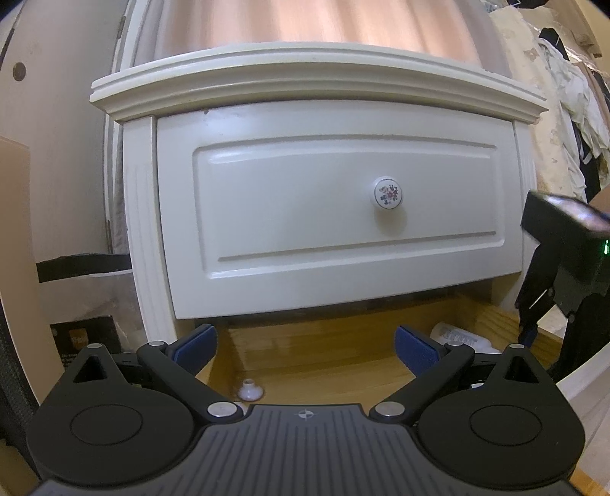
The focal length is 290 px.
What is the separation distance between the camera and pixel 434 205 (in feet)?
0.83

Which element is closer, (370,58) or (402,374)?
(370,58)

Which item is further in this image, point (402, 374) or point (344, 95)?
point (402, 374)

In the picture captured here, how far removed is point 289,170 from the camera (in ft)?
0.77

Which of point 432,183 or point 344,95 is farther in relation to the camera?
point 432,183

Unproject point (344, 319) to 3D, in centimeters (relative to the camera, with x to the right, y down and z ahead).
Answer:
(5.3, 8.1, 37.2)

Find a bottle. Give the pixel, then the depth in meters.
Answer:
(458, 335), 0.346 meters

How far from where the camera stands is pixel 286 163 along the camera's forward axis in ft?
0.76

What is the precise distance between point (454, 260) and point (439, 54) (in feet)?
2.87

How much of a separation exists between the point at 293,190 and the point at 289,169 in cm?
1.8

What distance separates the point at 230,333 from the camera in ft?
1.19

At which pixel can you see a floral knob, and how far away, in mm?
[387,192], 224 mm

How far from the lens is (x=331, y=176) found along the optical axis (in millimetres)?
238

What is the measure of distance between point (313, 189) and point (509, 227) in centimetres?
23.3

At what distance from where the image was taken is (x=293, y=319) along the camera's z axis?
1.216 ft

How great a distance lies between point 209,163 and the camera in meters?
0.23

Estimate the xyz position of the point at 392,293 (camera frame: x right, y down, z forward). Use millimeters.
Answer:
(82, 32, 259)

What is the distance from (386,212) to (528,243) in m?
0.21

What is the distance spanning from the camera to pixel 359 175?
0.788 ft
